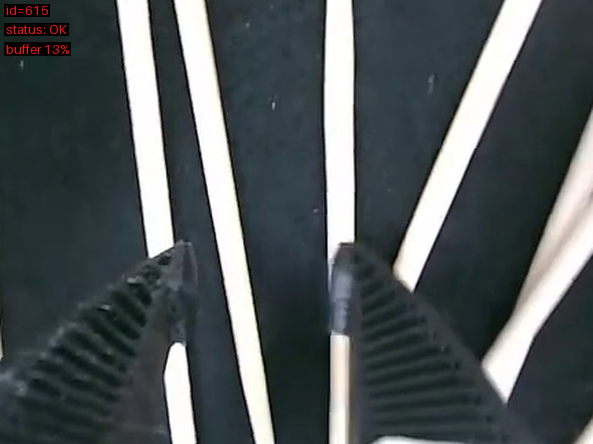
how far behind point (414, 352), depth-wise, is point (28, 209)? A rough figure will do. Around 31 mm
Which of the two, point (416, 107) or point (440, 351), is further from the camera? Point (416, 107)
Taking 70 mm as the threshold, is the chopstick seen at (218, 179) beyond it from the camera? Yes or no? Yes
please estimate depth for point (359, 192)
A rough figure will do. Around 137 mm
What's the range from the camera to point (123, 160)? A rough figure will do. Around 129 mm
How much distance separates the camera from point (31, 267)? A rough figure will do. Around 138 mm
